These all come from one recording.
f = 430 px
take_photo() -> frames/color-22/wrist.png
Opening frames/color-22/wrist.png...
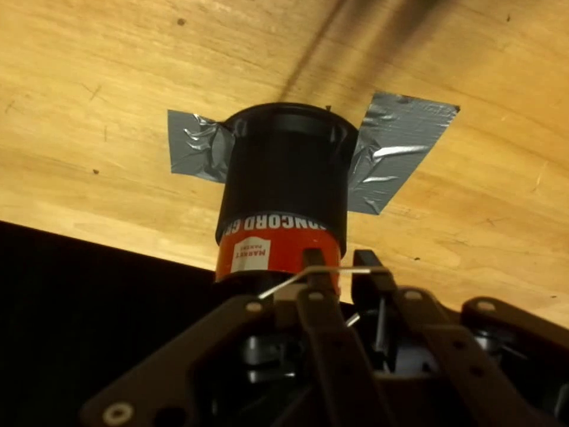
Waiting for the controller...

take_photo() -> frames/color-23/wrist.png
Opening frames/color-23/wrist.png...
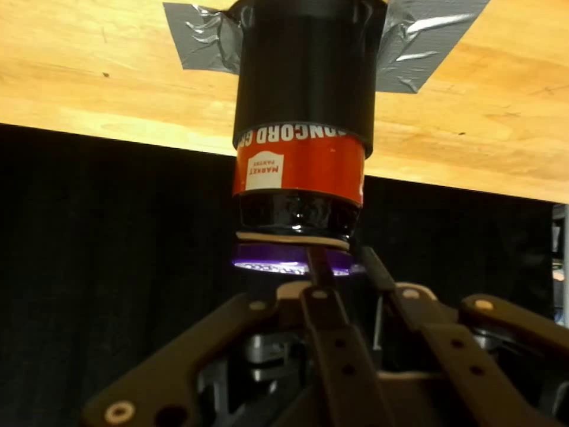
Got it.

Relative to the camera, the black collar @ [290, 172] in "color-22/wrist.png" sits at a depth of 243 millimeters.
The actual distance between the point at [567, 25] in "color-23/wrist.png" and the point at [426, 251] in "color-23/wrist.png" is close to 567 millimeters.
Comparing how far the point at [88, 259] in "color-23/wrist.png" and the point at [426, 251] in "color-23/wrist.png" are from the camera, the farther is the point at [426, 251] in "color-23/wrist.png".
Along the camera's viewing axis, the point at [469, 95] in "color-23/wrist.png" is 318 millimeters out.
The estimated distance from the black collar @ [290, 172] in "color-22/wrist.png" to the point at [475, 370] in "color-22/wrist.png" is 167 millimeters.
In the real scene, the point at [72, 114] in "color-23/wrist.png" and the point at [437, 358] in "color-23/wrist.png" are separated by 403 millimeters, point to point.
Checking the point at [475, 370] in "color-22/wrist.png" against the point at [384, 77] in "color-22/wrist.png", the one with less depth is the point at [475, 370] in "color-22/wrist.png".
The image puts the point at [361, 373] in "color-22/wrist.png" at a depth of 85 millimeters.
